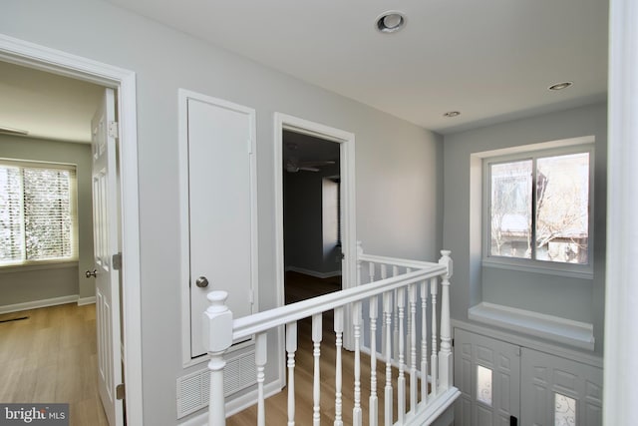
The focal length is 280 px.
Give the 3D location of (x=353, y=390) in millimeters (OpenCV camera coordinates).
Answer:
(260, 1343, 2104)

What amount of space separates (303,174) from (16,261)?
488cm

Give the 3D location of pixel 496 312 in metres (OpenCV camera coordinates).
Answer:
(2.35, 1.31, 3.66)

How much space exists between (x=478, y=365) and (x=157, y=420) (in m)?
3.64

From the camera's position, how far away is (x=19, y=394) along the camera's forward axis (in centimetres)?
212

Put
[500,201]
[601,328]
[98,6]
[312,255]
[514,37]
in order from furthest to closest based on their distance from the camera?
[312,255] → [500,201] → [601,328] → [514,37] → [98,6]

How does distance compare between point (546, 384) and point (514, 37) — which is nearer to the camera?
point (514, 37)

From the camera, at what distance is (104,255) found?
1.81m

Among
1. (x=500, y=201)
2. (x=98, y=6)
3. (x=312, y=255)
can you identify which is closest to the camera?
(x=98, y=6)

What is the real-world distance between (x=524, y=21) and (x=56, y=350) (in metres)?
4.78

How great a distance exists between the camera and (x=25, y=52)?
1255 mm

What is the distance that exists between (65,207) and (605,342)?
580cm

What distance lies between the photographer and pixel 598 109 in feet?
9.20

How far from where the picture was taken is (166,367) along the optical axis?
1.61 m

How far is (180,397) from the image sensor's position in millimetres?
1649

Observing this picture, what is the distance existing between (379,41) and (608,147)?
153 centimetres

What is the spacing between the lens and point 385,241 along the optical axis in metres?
3.05

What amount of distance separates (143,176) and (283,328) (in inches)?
56.3

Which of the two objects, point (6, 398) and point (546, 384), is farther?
point (546, 384)

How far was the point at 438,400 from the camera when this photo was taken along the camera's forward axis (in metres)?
1.92

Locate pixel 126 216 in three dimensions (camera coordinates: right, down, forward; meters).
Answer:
(-1.05, 0.02, 1.51)

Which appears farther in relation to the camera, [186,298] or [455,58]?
[455,58]

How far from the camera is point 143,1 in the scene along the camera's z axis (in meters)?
1.46
